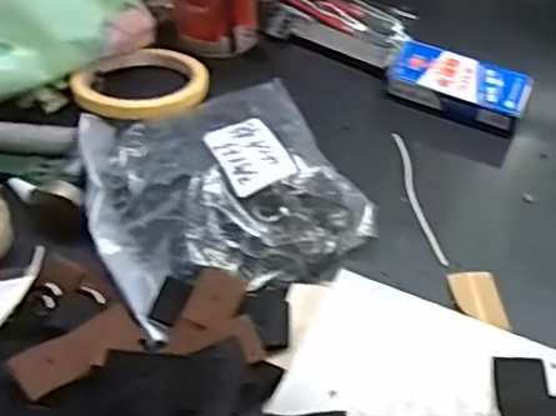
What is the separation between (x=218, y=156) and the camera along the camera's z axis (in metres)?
0.448

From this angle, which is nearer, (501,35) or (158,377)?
(158,377)

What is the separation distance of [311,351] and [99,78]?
0.284 meters

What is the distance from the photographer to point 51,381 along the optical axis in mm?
368

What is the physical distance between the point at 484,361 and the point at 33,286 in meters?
0.246

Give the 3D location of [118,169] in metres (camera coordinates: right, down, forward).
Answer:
(-0.103, -0.027, 0.486)

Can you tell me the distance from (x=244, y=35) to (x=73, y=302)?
0.835 ft

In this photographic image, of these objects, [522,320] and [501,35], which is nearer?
[522,320]

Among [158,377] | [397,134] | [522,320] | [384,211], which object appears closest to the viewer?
[158,377]

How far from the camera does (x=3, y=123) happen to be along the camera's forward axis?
0.527 metres

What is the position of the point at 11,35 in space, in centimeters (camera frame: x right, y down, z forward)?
(-17.9, -11.9, 50.4)

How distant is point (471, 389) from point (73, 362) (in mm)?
199

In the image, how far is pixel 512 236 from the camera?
459 millimetres

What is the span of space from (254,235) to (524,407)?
7.34 inches

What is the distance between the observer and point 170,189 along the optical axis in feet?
1.488

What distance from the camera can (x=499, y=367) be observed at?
0.350m

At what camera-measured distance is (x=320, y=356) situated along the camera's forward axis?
14.40 inches

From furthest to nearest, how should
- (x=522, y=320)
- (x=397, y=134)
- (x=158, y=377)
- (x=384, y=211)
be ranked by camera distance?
(x=397, y=134) → (x=384, y=211) → (x=522, y=320) → (x=158, y=377)

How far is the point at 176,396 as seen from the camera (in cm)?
33.6

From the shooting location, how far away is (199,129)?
1.531 feet

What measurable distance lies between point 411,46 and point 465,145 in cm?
9.3

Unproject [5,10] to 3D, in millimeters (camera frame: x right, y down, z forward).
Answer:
(-181, -134, 497)
